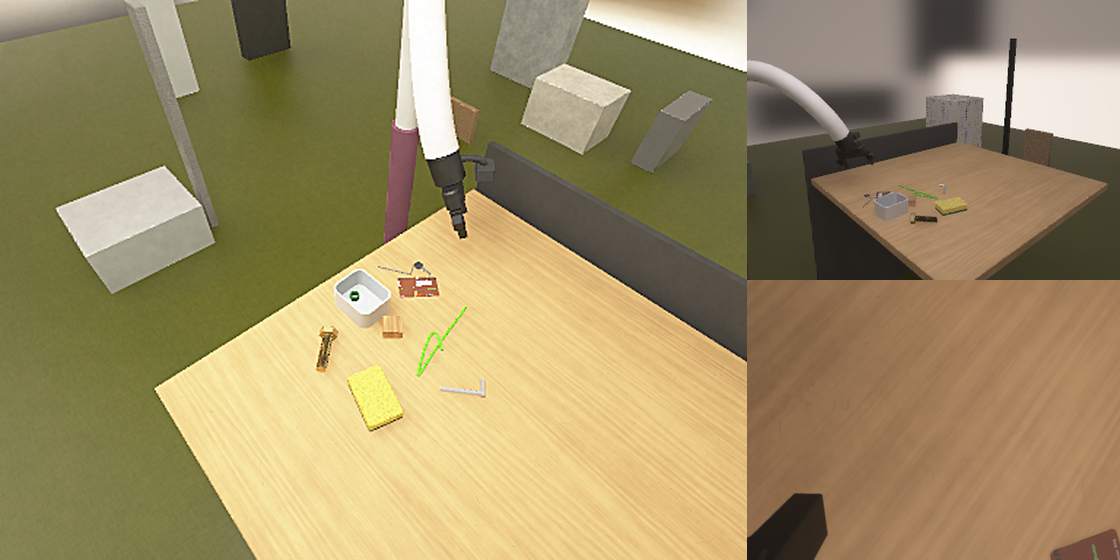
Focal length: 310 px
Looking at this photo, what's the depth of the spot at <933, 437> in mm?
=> 198 mm
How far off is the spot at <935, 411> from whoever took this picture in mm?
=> 200 mm
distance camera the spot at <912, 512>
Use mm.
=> 189 mm
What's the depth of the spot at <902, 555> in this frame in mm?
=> 185 mm
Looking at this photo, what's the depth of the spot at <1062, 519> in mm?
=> 208 mm
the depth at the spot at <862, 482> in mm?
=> 186 mm
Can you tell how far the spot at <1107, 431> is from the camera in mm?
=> 224 mm
